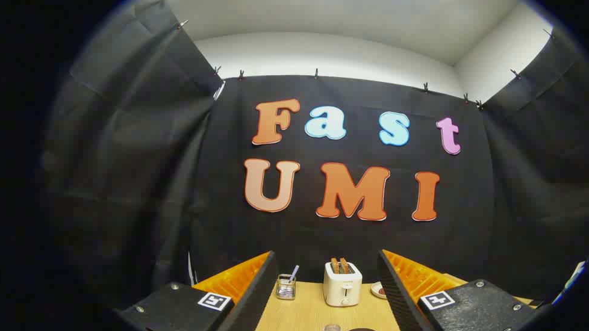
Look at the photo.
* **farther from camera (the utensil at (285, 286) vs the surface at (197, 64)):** the surface at (197, 64)
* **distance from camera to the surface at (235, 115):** 116.7 cm
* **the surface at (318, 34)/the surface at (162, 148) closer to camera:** the surface at (162, 148)
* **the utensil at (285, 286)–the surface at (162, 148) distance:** 86.2 cm
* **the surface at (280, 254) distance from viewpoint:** 86.2 cm
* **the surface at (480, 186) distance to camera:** 82.0 cm
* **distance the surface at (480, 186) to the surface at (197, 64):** 200.0 cm
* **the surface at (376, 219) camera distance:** 84.1 cm
